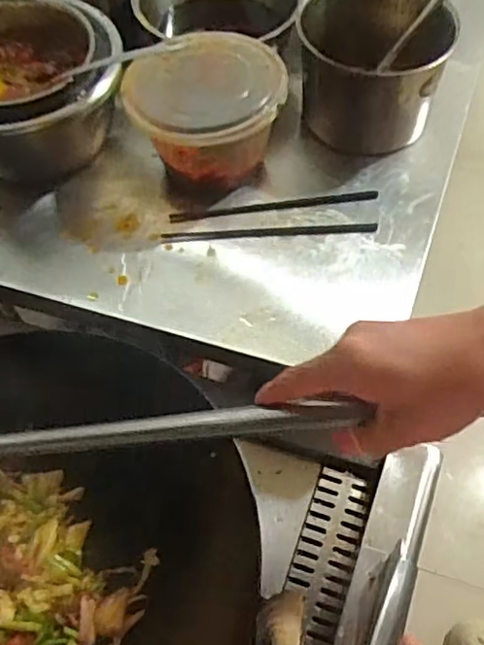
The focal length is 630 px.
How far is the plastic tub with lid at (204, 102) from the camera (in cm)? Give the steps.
Endpoints: (119, 93), (288, 93)
Actual size ≈ 18.4 cm
Apparent size = 288 - 119 = 169 px
Depth = focal length * actual size / apparent size = 630 * 18.4 / 169 = 68.6 cm
